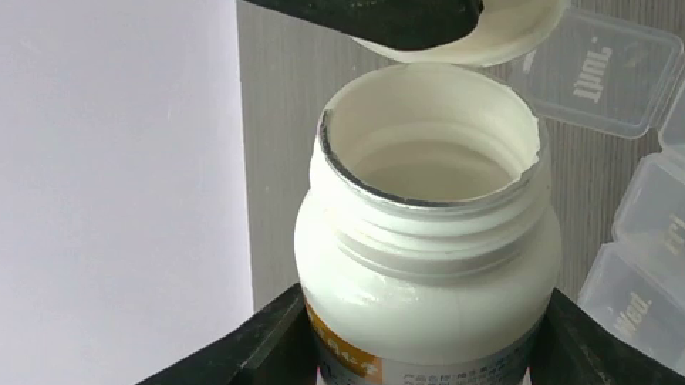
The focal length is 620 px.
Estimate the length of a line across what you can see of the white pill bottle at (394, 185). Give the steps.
True size ≈ 3.8 cm
Edges: (309, 182), (549, 191)
Size in pixels = √((549 - 309)² + (191 - 182)²) = 240 px
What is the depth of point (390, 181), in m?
0.107
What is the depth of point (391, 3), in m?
0.081
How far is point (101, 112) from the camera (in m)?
0.562
